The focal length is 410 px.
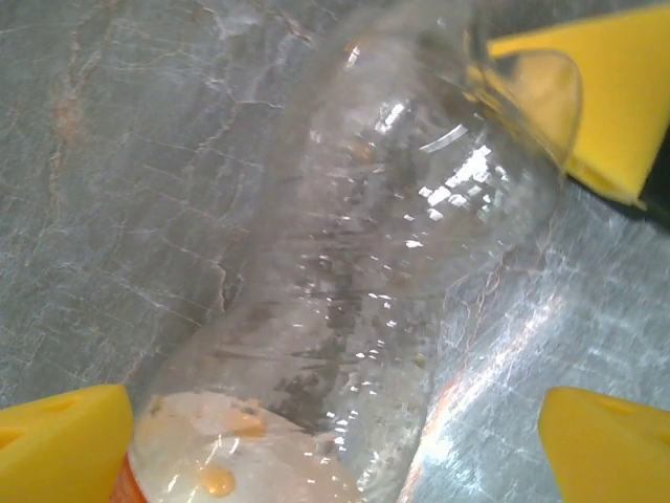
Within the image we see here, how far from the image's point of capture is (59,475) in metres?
0.071

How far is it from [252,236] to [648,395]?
0.158 m

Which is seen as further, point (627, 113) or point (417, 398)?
point (417, 398)

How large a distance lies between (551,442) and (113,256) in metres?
0.142

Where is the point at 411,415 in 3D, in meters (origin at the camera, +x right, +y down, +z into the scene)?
(0.030, 0.059, 0.149)

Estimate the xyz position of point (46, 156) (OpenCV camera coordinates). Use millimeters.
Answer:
(-98, -33, 142)

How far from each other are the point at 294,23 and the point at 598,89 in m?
0.100

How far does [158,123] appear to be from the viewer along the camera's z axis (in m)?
0.143

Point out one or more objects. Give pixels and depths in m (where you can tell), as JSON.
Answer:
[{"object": "orange-label bottle", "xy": [387, 241]}, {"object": "table", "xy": [116, 157], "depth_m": 0.143}]

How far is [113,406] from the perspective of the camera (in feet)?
0.285

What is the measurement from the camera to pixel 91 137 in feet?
0.467

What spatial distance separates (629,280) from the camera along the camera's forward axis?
15.2cm

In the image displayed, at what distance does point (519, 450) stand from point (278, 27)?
17.6 centimetres

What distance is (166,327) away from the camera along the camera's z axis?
5.73 inches

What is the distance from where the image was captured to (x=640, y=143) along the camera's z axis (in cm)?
11.4

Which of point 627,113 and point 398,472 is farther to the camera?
point 398,472

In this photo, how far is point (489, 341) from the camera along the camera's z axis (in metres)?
0.150
